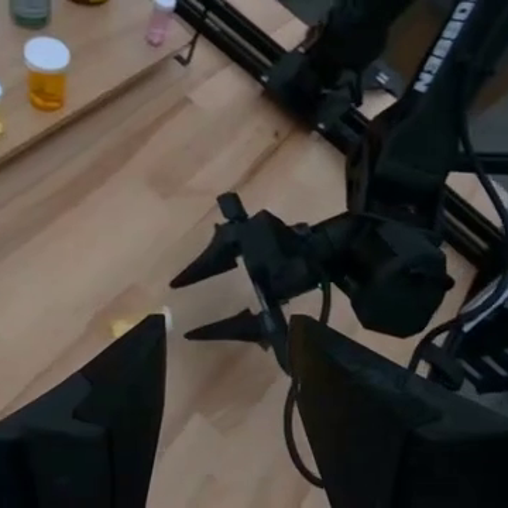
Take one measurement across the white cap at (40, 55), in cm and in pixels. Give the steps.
Physical size ≈ 4.4 cm
Endpoints: (24, 55), (69, 55)
Apparent size = 69 − 24 = 45 px
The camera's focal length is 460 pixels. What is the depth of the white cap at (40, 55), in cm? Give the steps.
Depth = focal length × physical size / apparent size = 460 × 4.4 / 45 = 45.0 cm
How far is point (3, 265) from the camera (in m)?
0.47
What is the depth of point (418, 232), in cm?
36.2
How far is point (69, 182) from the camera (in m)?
0.53
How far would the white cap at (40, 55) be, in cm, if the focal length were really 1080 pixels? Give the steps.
Depth = focal length × physical size / apparent size = 1080 × 4.4 / 45 = 105.6 cm
